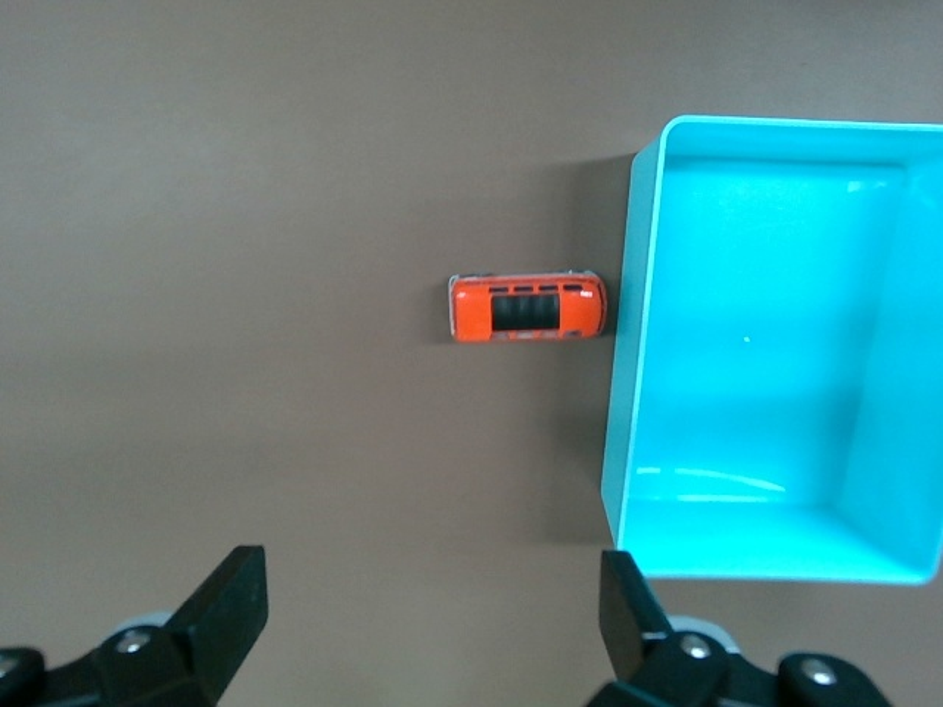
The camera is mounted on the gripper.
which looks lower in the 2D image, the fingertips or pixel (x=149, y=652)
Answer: pixel (x=149, y=652)
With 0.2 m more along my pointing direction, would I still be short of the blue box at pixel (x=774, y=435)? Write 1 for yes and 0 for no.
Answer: 1
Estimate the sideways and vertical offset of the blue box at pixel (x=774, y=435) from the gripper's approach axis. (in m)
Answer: right 0.278 m / down 0.049 m
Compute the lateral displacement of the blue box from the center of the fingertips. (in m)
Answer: right 0.278 m
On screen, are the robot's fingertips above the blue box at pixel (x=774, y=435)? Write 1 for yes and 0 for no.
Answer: 0
